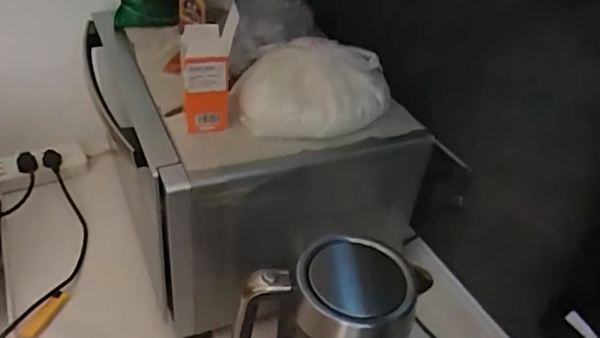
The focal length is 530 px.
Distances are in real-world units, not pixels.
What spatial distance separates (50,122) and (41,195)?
8.37 inches

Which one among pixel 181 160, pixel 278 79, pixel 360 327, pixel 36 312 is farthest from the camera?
pixel 36 312

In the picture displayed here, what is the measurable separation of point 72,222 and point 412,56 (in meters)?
0.618

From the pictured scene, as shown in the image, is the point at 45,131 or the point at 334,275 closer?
the point at 334,275

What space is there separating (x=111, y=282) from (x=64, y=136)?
370mm

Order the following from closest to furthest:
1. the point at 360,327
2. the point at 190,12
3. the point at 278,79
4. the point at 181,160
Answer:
the point at 360,327, the point at 181,160, the point at 278,79, the point at 190,12

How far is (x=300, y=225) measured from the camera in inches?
25.83

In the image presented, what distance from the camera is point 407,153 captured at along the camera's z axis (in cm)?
64.4

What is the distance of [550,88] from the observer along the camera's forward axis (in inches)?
23.08

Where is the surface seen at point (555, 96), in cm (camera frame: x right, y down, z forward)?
(28.4, -8.1, 58.7)

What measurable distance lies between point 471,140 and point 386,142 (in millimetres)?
119

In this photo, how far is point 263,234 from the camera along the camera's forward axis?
64.7 cm

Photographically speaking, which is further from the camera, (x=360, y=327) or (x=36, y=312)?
(x=36, y=312)

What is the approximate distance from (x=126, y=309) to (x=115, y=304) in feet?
0.077

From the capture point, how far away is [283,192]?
0.599 metres

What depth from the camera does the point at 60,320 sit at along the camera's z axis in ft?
2.490

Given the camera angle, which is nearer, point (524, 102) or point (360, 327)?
point (360, 327)

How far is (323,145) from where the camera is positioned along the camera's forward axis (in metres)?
0.625

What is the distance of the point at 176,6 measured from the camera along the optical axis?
864 mm

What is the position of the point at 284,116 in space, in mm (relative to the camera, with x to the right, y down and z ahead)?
(-17, -60, 600)

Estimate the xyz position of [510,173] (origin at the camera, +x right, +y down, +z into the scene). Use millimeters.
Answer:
(261, 5, 654)

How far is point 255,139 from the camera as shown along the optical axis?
2.030ft

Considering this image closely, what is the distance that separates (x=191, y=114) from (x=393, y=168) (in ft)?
0.832
